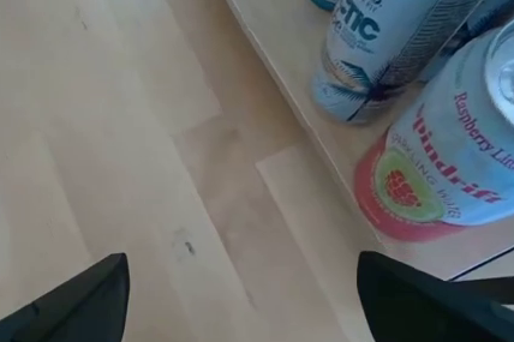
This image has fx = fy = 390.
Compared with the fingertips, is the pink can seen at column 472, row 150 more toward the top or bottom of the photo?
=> top
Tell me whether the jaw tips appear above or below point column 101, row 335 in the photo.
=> above
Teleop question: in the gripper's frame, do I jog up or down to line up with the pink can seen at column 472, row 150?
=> up
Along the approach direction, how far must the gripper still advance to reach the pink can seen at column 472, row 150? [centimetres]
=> approximately 3.6 cm
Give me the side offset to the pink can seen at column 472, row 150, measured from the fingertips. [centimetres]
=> right: 8.2 cm
